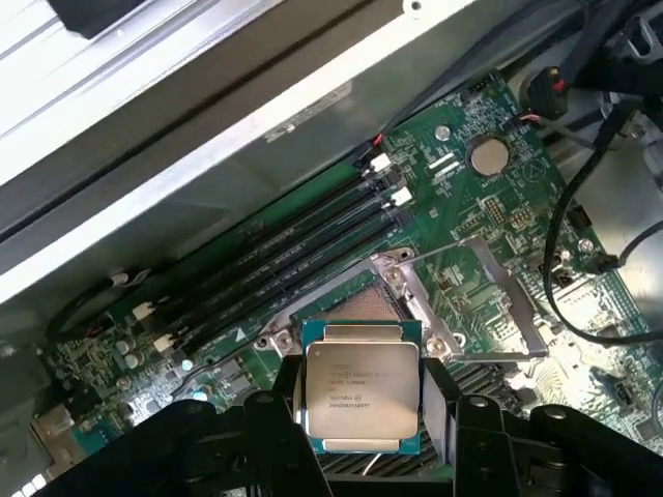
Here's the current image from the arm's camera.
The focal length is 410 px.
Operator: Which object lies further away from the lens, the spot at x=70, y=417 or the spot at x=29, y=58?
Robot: The spot at x=29, y=58 is deeper.
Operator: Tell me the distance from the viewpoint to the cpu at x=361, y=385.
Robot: The depth is 0.137 metres.
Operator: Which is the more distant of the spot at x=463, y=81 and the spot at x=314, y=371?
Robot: That would be the spot at x=463, y=81.
